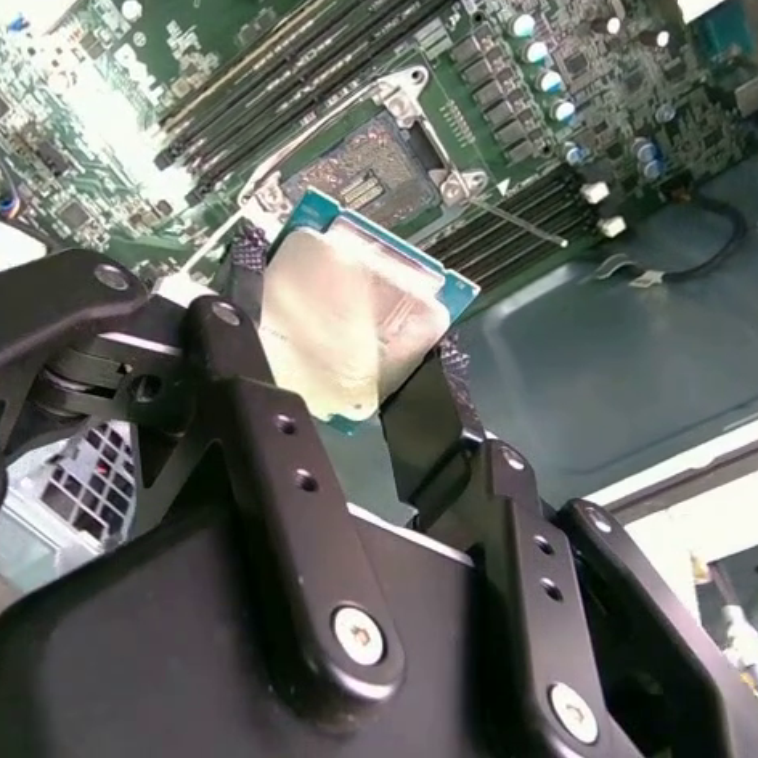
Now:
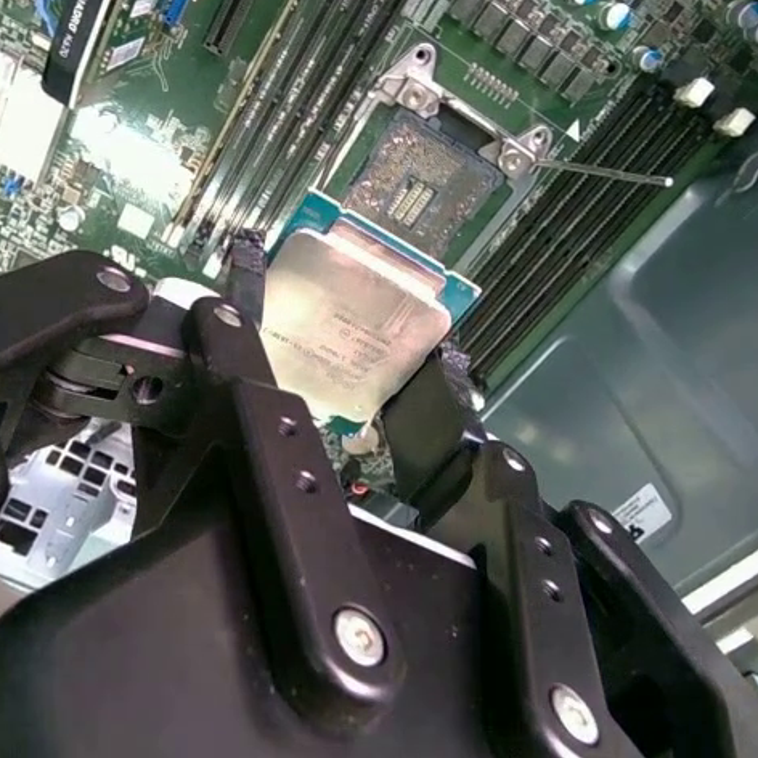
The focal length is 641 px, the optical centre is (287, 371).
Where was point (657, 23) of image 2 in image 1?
[587, 130]
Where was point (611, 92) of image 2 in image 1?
[539, 167]
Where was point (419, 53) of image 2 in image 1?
[415, 73]
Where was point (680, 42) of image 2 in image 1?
[597, 151]
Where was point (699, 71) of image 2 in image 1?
[603, 177]
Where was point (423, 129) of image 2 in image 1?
[395, 135]
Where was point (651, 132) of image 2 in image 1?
[555, 210]
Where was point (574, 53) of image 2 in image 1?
[525, 126]
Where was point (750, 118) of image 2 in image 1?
[622, 227]
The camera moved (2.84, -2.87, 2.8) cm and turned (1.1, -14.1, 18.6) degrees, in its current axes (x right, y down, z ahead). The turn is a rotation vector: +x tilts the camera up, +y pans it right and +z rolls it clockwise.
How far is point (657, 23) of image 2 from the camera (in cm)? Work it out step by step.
Match in image 1: (587, 130)
Lens distortion: small
Corrected for the turn = (587, 130) rotated by (-1.1, 14.1, -18.6) degrees = (690, -12)
Shift in y = -12 - 23 = -35 px
Pixels from centre = -12 - 371 = -383 px
Depth = (focal length * move down - pixels from centre * move ahead) / shift = (641 * (-2.87) - (-383) * 2.8) / (-35) = (-1839.67 - (-1072.4)) / (-35) = -767.27 / (-35) = 21.9 cm
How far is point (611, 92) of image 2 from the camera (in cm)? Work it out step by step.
Match in image 1: (539, 167)
Lens distortion: small
Corrected for the turn = (539, 167) rotated by (-1.1, 14.1, -18.6) degrees = (647, 51)
Shift in y = 51 - 92 = -41 px
Pixels from centre = 51 - 371 = -320 px
Depth = (focal length * move down - pixels from centre * move ahead) / shift = (641 * (-2.87) - (-320) * 2.8) / (-41) = (-1839.67 - (-896)) / (-41) = -943.67 / (-41) = 23.0 cm
